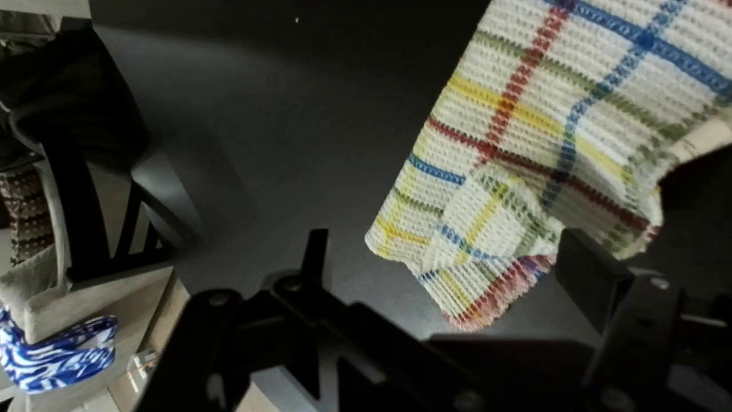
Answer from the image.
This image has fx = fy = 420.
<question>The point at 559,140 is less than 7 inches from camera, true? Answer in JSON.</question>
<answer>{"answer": false}</answer>
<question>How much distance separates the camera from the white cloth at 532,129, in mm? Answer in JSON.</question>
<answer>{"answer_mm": 245}</answer>
